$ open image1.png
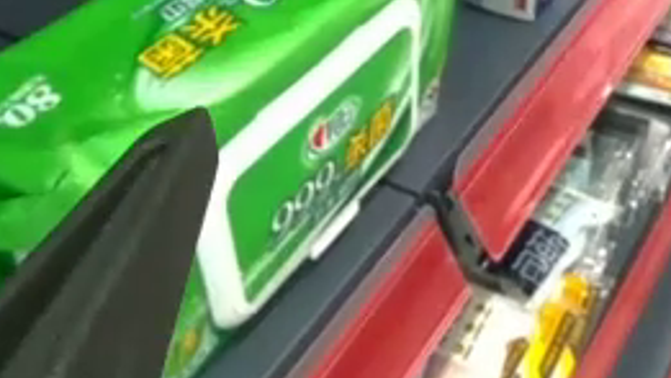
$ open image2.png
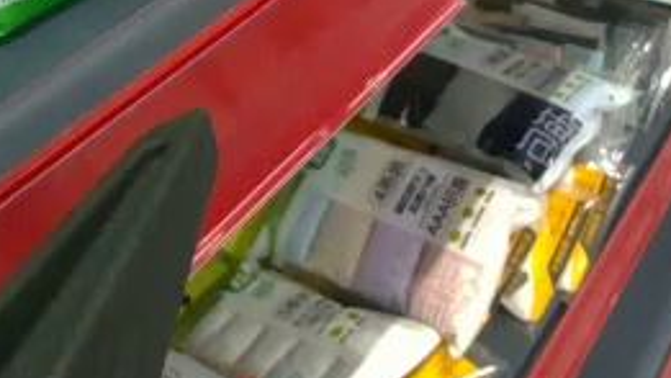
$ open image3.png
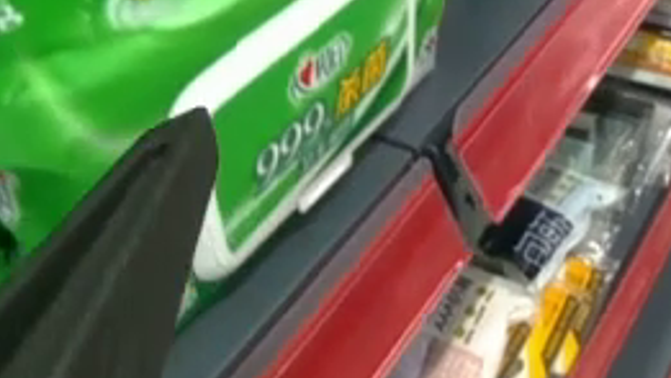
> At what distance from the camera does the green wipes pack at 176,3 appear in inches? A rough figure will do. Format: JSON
{"estimate_in": 9}
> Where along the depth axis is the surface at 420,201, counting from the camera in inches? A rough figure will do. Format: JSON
{"estimate_in": 12}
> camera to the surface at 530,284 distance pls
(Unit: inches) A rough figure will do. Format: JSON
{"estimate_in": 27}
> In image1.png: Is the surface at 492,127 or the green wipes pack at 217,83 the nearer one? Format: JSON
{"estimate": "green wipes pack at 217,83"}
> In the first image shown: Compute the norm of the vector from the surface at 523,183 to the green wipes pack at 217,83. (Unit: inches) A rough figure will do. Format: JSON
{"estimate_in": 7}
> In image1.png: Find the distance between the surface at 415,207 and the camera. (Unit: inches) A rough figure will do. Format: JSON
{"estimate_in": 13}
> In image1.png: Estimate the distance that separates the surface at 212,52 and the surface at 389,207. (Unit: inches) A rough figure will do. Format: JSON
{"estimate_in": 4}
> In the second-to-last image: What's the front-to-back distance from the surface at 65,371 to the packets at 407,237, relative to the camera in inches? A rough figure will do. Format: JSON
{"estimate_in": 20}
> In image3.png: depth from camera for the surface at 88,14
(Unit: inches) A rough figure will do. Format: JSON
{"estimate_in": 9}
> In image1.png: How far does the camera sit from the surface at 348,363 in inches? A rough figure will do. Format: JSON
{"estimate_in": 12}
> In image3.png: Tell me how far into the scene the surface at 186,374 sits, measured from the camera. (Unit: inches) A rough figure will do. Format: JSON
{"estimate_in": 10}
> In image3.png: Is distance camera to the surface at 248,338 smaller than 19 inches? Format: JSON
{"estimate": true}
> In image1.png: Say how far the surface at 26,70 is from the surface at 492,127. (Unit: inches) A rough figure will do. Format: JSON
{"estimate_in": 7}
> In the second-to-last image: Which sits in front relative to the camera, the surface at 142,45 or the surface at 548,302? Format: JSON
{"estimate": "surface at 142,45"}
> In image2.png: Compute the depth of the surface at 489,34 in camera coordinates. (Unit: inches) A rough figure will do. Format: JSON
{"estimate_in": 31}
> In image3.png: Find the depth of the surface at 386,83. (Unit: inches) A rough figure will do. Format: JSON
{"estimate_in": 12}
